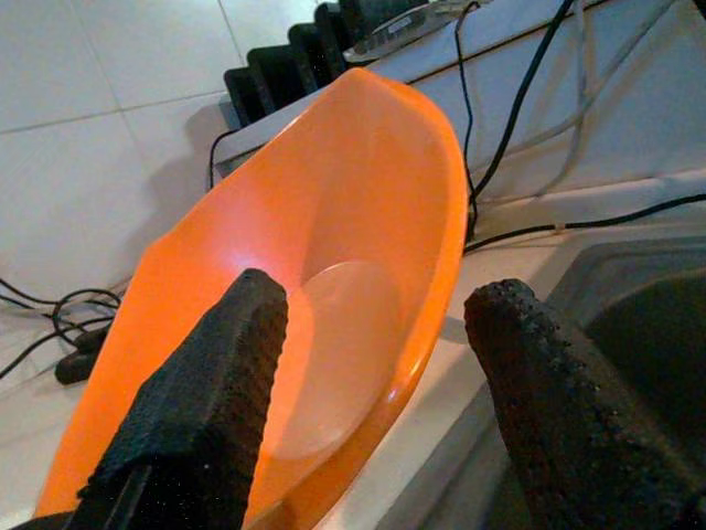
Now determine: pixel 214,442 or pixel 407,476, which is farther from the camera?
A: pixel 407,476
B: pixel 214,442
Answer:
A
camera to pixel 266,167 distance pls
A: 10.3cm
B: 15.3cm
C: 22.9cm
D: 6.9cm
Answer:
C
Is pixel 501,148 out past 78cm from the camera?
A: No
B: Yes
Answer:
A
For this image, determine the depth of pixel 493,395.
A: 5.7cm
B: 15.1cm
C: 9.2cm
Answer:
C
Let me check the distance from pixel 501,148 to pixel 407,476.
A: 54.5cm
B: 29.6cm
C: 16.1cm
D: 100.4cm
Answer:
B
Give me the range from the camera to pixel 587,299.
A: 17.9cm
B: 32.6cm
Answer:
B
How far off is pixel 587,299 from pixel 325,158?
A: 23.6cm
B: 10.0cm
C: 36.2cm
D: 15.3cm
Answer:
A
Please report the distance between the lens and pixel 325,158.
A: 39.8cm
B: 20.7cm
Answer:
B
